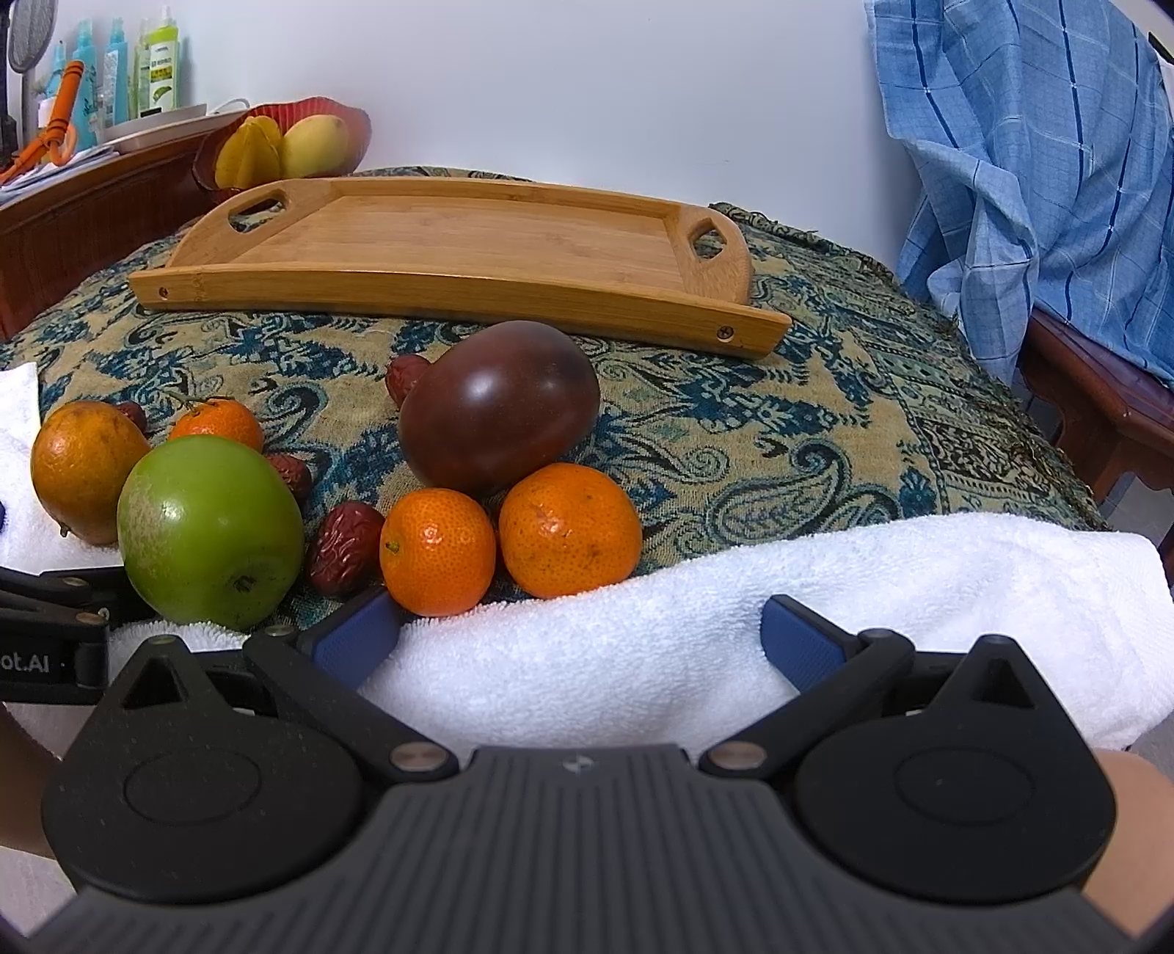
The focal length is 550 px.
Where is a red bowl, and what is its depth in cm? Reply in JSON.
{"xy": [287, 114], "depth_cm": 53.7}
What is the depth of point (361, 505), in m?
0.159
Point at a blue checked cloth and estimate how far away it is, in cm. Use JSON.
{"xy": [972, 87], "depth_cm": 45.1}
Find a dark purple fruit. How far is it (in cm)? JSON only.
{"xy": [511, 395], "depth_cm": 14.9}
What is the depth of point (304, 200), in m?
0.383
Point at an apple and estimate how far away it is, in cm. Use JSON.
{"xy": [210, 525], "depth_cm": 11.5}
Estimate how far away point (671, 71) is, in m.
0.587
